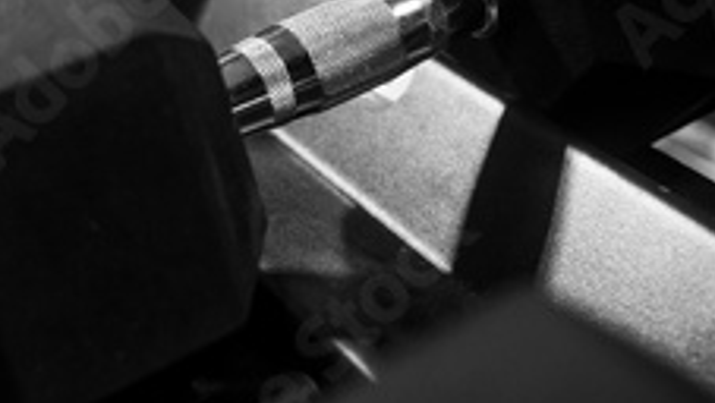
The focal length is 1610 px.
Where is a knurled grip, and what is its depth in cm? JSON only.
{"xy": [351, 42], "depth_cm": 52.4}
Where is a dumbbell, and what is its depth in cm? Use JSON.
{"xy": [118, 83], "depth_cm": 42.9}
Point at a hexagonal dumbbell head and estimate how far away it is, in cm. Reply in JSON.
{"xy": [11, 168], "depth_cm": 41.5}
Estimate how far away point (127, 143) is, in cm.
42.8
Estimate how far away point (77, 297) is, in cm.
41.9
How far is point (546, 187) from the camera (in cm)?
50.4
